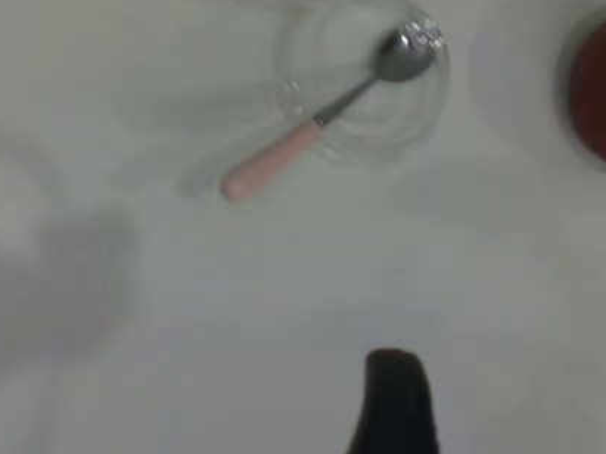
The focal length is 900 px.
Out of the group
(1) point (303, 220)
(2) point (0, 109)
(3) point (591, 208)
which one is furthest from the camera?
(3) point (591, 208)

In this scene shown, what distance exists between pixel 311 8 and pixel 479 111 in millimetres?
106

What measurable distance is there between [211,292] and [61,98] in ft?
0.360

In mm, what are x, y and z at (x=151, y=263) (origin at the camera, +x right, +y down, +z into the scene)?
(-68, 16, 405)

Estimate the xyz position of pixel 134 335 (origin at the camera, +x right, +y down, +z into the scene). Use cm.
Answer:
(-7.5, 4.8, 40.3)

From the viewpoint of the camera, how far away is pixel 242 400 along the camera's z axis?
1.389 ft

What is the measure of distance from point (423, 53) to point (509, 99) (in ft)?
0.185

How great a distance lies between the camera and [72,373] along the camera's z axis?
39.2cm

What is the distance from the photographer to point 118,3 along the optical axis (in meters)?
0.398

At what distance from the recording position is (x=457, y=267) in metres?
0.467

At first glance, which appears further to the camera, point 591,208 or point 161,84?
point 591,208

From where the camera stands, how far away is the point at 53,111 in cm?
38.8

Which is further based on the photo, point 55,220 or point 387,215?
point 387,215

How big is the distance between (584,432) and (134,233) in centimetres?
27.2

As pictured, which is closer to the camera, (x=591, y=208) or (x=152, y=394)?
(x=152, y=394)

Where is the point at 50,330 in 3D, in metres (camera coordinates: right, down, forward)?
(-0.108, 0.045, 0.388)

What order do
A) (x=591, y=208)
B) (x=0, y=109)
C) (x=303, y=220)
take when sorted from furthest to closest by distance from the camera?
1. (x=591, y=208)
2. (x=303, y=220)
3. (x=0, y=109)

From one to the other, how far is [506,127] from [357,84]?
0.292ft

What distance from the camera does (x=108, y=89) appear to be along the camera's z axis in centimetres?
39.6

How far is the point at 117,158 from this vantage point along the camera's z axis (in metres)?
0.398

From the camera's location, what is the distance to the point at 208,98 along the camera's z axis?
0.414 m

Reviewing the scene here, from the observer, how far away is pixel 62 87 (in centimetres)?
38.9
